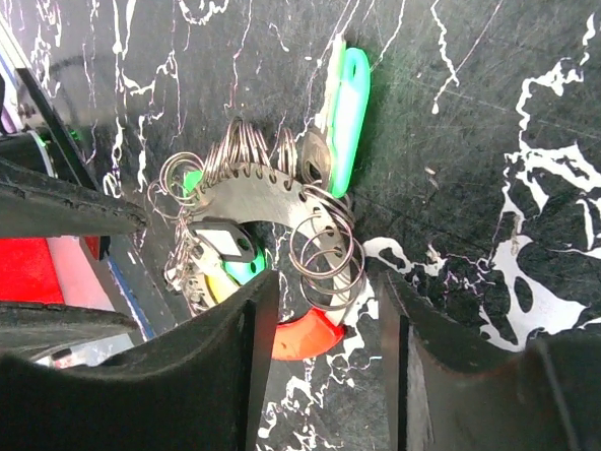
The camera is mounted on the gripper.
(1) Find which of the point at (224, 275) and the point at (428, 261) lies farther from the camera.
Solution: the point at (224, 275)
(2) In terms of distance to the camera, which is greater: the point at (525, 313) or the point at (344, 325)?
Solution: the point at (344, 325)
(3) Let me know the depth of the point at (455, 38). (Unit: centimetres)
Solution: approximately 10.8 cm
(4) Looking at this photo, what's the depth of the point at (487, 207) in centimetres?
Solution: approximately 11.4 cm
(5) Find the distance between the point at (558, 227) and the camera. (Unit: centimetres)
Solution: approximately 10.1 cm
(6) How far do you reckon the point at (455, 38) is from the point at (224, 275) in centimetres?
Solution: approximately 16.3 cm
